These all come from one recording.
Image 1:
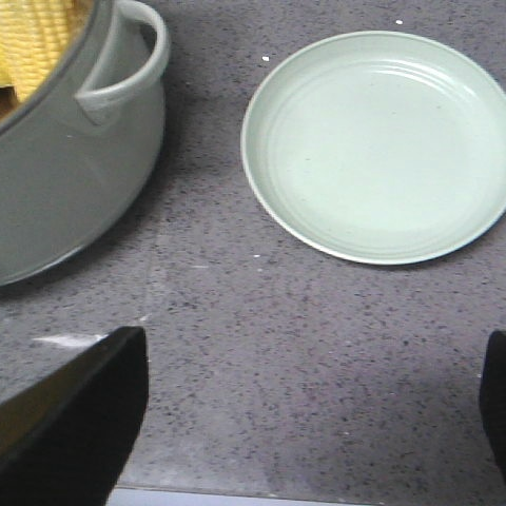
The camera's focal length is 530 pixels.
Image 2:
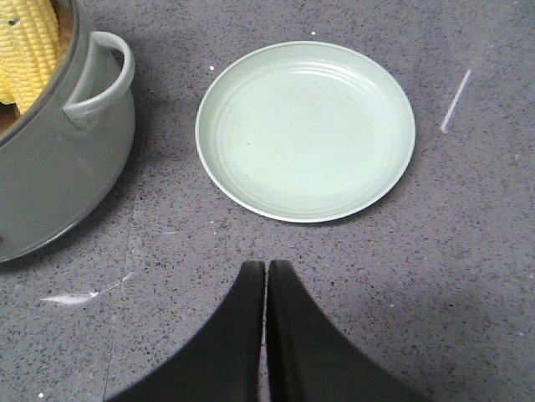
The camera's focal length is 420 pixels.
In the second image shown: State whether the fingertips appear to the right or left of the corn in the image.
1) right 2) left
1
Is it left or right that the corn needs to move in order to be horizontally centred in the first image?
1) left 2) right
2
